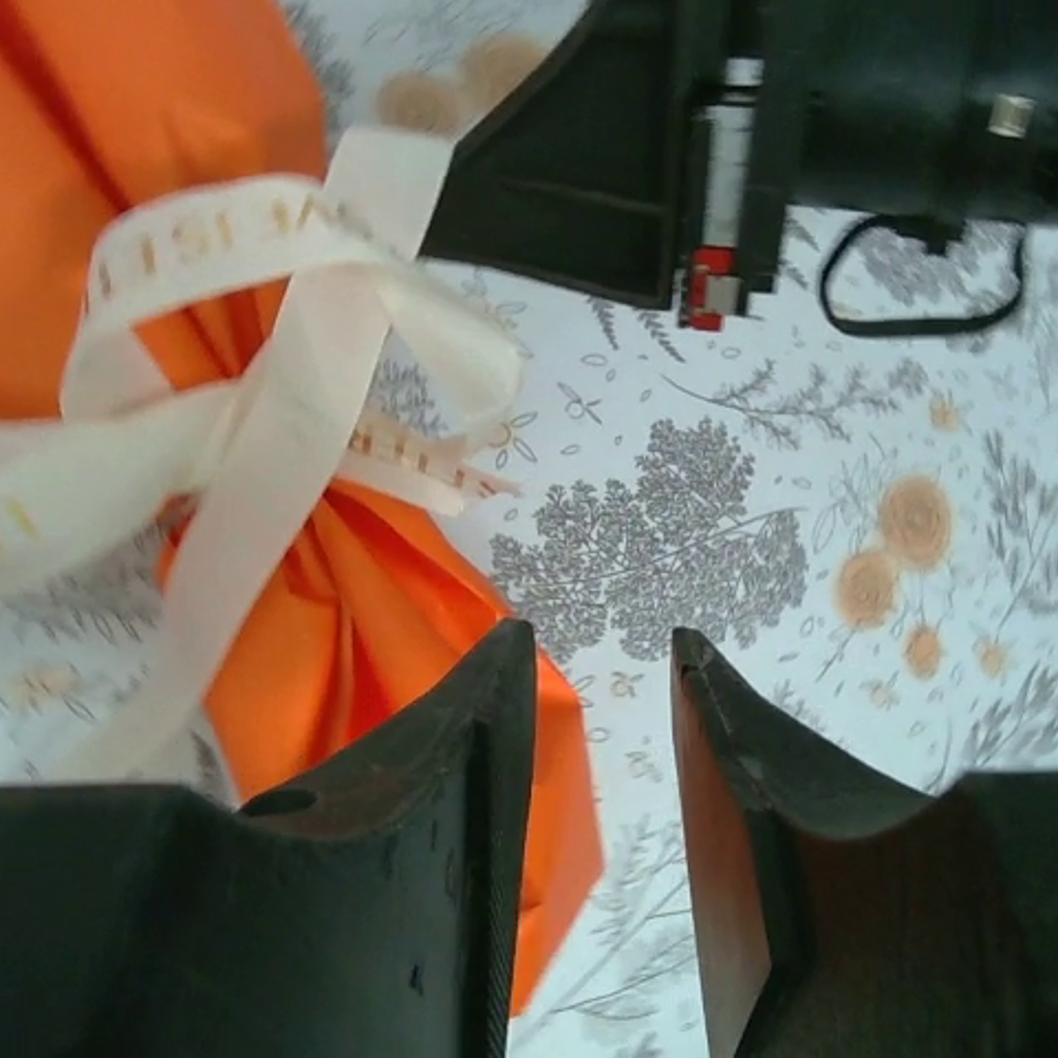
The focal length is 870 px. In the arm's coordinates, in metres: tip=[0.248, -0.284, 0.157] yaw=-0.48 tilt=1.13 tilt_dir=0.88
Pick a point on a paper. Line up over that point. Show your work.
Paper: pixel (382, 640)
Going straight down, the gripper lands at: (428, 676)
Offset right in the picture ~ -0.025 m
Offset up in the picture ~ 0.006 m
Picture right, in the arm's axes = (cos(yaw), sin(yaw)) = (cos(-0.48), sin(-0.48)) = (0.887, -0.462)
Picture up, in the arm's axes = (-sin(yaw), cos(yaw)) = (0.462, 0.887)
Move = offset right * picture right + offset up * picture up = -0.025 * (0.887, -0.462) + 0.006 * (0.462, 0.887) = (-0.019, 0.017) m
Target = tip + move = (0.248, -0.284) + (-0.019, 0.017) = (0.229, -0.267) m
Length of the move = sqrt((-0.019)**2 + 0.017**2) = 0.025 m
Lined up to begin with (within 0.02 m)? 0.025 >= 0.02, so no
